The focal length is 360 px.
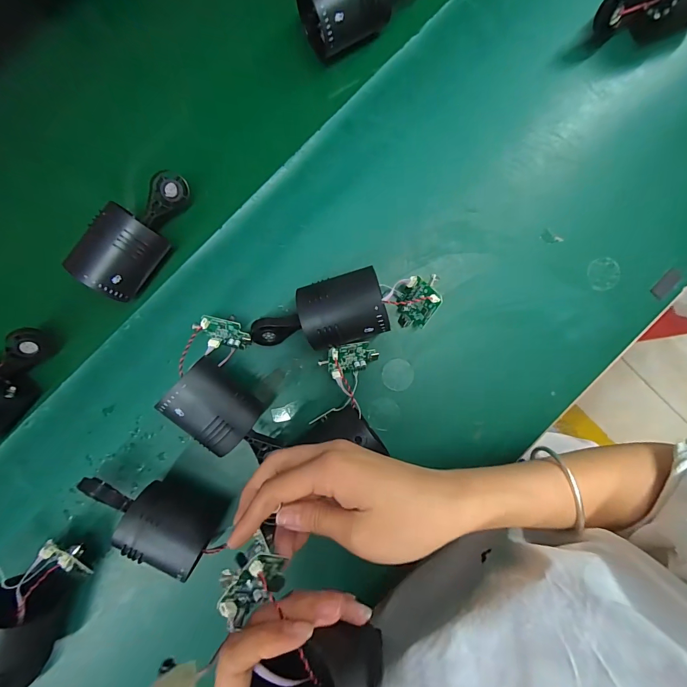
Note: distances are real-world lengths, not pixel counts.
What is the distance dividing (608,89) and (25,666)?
2.346 feet

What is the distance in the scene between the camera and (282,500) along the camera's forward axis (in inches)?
8.33

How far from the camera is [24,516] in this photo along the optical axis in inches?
12.73

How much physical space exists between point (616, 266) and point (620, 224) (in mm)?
43

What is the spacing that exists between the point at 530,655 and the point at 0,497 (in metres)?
0.430

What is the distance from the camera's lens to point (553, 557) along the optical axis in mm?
205

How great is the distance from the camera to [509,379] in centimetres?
33.0

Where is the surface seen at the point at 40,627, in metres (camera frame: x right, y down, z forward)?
(-0.249, 0.234, 0.292)

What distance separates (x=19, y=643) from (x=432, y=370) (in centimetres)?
40.3

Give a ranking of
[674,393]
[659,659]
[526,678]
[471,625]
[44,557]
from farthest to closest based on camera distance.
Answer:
[674,393] → [44,557] → [471,625] → [526,678] → [659,659]

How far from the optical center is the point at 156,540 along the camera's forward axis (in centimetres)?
27.3

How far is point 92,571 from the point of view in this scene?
321 mm

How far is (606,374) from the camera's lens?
1117 millimetres

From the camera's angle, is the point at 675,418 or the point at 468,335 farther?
the point at 675,418

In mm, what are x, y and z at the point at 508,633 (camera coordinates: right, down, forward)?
(88, 154, 189)

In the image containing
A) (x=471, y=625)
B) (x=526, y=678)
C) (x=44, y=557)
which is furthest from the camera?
(x=44, y=557)

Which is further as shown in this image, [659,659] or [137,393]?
[137,393]

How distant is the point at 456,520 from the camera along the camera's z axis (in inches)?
8.06

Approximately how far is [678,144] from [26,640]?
2.372ft

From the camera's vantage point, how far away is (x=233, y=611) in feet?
0.641

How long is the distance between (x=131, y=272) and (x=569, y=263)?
15.44 inches

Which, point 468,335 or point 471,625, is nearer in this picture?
point 471,625

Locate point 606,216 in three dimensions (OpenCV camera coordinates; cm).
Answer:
(25.1, -12.1, 33.9)
